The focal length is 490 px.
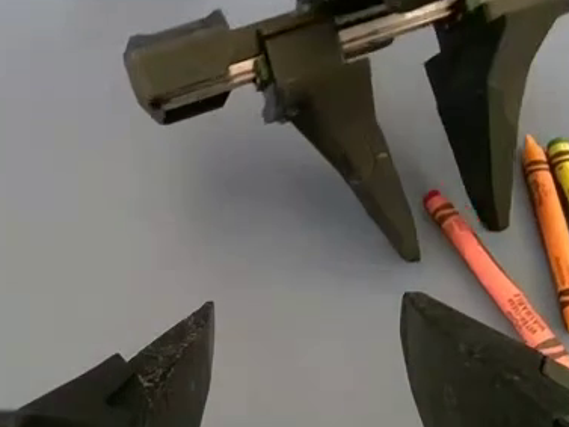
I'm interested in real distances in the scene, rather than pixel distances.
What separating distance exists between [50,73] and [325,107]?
0.188 meters

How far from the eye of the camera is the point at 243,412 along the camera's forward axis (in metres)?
0.153

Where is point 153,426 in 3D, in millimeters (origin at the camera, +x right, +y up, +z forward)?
(-18, -29, 65)

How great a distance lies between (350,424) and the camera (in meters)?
0.151

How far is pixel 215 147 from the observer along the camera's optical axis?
22.8cm

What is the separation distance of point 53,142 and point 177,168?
67mm

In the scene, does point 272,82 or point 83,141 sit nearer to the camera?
point 272,82

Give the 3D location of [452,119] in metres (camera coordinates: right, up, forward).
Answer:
(0.064, 0.036, 0.195)

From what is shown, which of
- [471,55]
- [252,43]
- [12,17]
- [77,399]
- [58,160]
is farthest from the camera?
[12,17]

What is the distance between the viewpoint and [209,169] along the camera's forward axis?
219mm

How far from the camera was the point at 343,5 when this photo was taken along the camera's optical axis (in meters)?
0.159

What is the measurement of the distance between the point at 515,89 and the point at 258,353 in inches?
4.91

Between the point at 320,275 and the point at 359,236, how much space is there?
0.080 ft

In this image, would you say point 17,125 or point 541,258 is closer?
point 541,258

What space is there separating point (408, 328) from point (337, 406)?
0.224ft

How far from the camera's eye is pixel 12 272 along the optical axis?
18.6cm

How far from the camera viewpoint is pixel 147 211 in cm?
20.5

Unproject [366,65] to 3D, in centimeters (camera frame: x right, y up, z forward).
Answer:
(2.5, 4.5, 15.4)

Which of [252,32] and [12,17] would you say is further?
[12,17]

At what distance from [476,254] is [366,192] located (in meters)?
0.048

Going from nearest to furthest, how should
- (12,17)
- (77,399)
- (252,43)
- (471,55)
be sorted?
(77,399), (252,43), (471,55), (12,17)

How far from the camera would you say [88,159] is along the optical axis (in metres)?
0.225

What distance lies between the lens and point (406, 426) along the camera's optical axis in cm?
15.1
